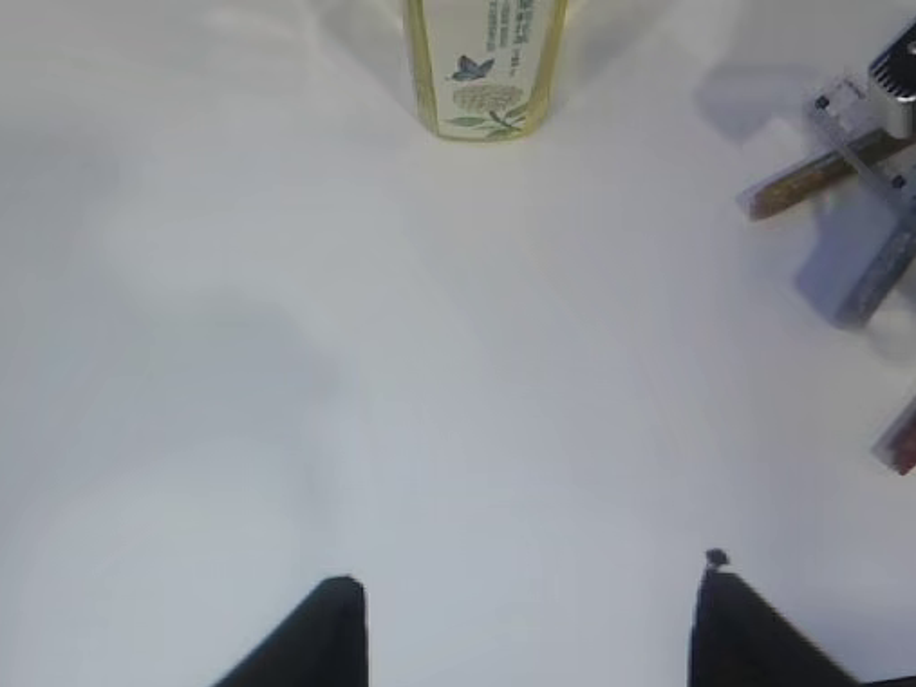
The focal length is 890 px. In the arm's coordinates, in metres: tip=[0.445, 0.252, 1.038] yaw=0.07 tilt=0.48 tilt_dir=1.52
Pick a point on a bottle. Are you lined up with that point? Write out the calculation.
Bottle: at (485, 55)
Going straight down, the gripper lands at: (482, 541)
Gap right in the image ≈ -0.002 m
Gap up in the image ≈ 0.181 m
Image right, in the arm's axes = (cos(yaw), sin(yaw)) = (cos(0.07), sin(0.07)) = (0.998, 0.070)
Image up, in the arm's axes = (-sin(yaw), cos(yaw)) = (-0.070, 0.998)
Move = gap right × image right + gap up × image up = -0.002 × (0.998, 0.070) + 0.181 × (-0.070, 0.998) = (-0.015, 0.180) m
Target = tip + move = (0.445, 0.252) + (-0.015, 0.180) = (0.430, 0.432) m
Distance to move = √((-0.015)² + 0.180²) = 0.181 m
Lined up (within 0.02 m)? 0.181 ≥ 0.02, so no
